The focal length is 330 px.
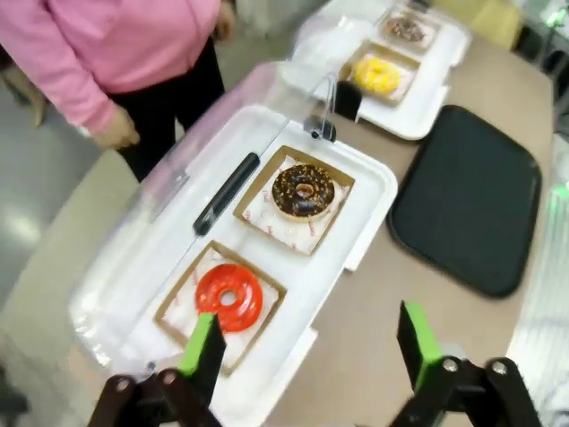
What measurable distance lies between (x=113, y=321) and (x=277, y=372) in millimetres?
218

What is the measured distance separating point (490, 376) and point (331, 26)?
0.538 meters

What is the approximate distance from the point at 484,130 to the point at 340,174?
1.148 feet

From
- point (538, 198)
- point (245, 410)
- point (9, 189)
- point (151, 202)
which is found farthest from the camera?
point (9, 189)

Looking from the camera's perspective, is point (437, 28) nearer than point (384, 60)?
No

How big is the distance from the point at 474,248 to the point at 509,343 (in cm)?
17.3

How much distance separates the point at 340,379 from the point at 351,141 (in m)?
0.390

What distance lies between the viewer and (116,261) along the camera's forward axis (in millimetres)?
281

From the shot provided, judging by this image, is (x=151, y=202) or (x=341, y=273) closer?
(x=151, y=202)

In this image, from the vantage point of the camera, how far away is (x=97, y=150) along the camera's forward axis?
1.720m

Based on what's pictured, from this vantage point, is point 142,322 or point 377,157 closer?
point 142,322

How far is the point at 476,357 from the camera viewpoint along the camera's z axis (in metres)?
0.402

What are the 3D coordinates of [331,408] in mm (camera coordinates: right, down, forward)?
(64, 266, 385)

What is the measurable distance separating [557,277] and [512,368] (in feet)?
2.508

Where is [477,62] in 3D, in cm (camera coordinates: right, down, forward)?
(48.5, -38.2, 65.5)

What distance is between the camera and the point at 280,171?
0.516 meters

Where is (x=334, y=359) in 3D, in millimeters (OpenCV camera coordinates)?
(69, 201, 414)

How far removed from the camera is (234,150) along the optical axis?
1.051ft

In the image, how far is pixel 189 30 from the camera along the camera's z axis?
1.835 feet

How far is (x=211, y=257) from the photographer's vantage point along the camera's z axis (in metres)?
0.452

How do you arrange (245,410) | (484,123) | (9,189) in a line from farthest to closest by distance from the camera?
1. (9,189)
2. (484,123)
3. (245,410)

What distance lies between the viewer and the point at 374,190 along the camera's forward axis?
50.6 cm

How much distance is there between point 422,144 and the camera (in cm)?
54.3
